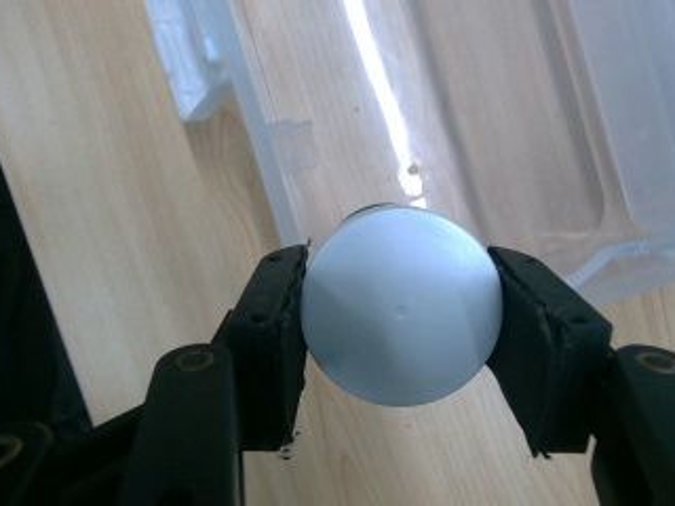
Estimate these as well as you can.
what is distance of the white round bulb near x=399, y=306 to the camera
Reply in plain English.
It's 87 mm away.
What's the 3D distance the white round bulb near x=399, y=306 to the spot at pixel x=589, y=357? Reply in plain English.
Close to 33 mm.
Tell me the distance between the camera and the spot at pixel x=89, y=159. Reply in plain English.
About 269 mm.
